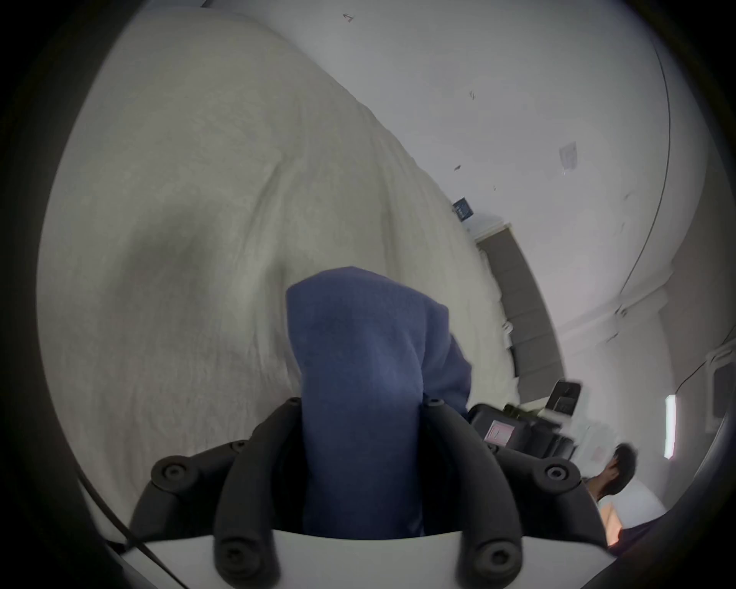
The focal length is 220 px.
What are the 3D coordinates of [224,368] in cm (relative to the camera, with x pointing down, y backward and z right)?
(3.4, -8.4, -6.8)

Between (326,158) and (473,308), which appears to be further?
(473,308)

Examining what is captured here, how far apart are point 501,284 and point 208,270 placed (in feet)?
4.74

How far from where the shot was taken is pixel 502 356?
2.734 ft

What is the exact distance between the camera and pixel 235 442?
63mm

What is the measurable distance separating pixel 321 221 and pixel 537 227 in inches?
77.90

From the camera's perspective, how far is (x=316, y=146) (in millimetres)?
216

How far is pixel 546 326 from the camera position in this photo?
3.054ft

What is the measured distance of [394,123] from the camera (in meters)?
0.85

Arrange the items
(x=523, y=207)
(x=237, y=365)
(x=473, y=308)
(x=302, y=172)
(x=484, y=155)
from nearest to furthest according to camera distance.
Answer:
(x=237, y=365) → (x=302, y=172) → (x=473, y=308) → (x=484, y=155) → (x=523, y=207)

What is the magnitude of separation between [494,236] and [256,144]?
161.3cm

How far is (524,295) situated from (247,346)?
139.4 centimetres

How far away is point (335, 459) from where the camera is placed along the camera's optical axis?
6.7 cm

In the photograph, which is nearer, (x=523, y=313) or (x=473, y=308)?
(x=473, y=308)

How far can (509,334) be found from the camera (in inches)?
41.45

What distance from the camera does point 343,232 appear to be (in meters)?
0.20

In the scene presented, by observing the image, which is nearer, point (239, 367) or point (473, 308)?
point (239, 367)

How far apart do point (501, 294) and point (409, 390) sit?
1.36 m

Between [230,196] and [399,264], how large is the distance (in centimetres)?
21.0

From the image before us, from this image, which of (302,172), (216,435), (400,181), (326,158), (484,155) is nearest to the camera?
(216,435)

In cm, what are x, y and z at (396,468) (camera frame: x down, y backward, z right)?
(6.7, -6.6, 1.1)

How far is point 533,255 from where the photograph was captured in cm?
170.7

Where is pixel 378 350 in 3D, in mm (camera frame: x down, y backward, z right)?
(23, -88, 4)
